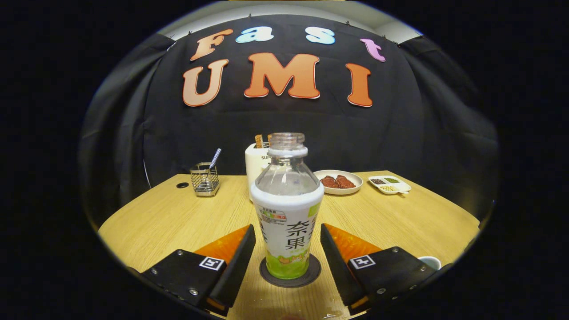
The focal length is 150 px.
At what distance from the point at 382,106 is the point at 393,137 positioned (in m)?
0.216

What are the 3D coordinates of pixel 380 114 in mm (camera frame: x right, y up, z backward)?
(515, 325, -645)

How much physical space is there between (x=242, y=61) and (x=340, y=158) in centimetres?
74.6

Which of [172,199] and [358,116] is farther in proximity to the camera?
[358,116]

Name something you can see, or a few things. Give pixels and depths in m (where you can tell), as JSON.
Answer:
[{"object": "wire holder", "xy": [205, 179]}, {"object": "white cup", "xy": [430, 262]}, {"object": "wooden table", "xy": [169, 222]}, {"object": "white toaster", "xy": [257, 165], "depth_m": 0.330}, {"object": "dark round coaster", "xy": [290, 282]}, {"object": "small divided dish", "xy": [390, 184], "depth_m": 0.449}]

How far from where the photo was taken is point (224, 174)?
663 millimetres

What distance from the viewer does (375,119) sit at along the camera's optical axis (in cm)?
65.0

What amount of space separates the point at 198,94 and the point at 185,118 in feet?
0.516

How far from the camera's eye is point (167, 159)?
2.039 ft

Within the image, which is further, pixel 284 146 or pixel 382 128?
pixel 382 128

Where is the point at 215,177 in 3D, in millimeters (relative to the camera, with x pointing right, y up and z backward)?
(-240, -43, -438)

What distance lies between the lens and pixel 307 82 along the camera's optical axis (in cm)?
55.6

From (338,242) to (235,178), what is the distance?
20.44 inches

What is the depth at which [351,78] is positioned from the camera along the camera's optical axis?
1.870ft

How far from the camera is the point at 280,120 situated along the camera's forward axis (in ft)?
1.974

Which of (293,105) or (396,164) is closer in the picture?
(293,105)

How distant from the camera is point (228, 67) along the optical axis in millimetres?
509

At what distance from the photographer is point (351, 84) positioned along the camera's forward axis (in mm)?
580
